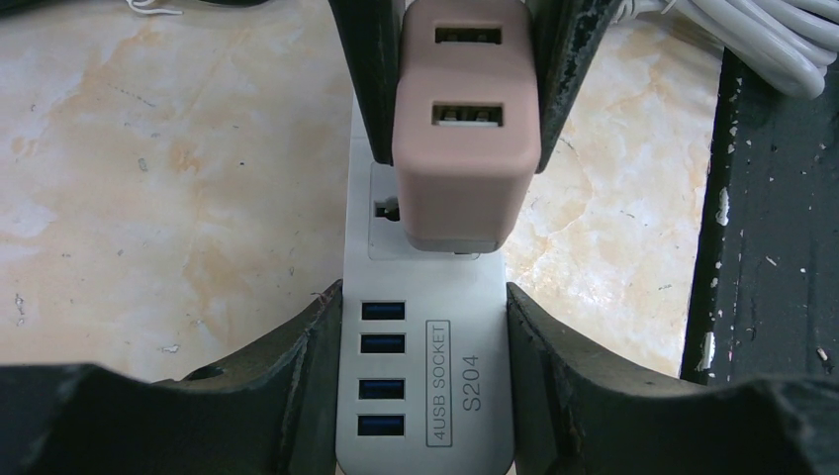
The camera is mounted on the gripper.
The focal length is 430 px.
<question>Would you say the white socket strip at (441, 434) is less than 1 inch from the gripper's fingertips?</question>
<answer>no</answer>
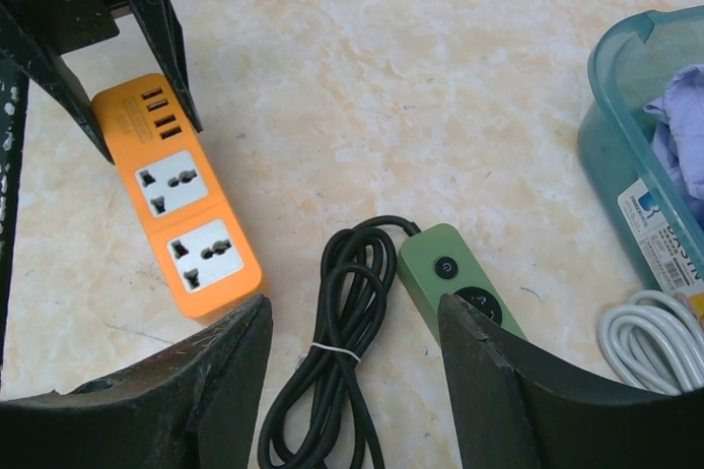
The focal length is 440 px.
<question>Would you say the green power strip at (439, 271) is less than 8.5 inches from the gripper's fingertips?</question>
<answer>yes</answer>
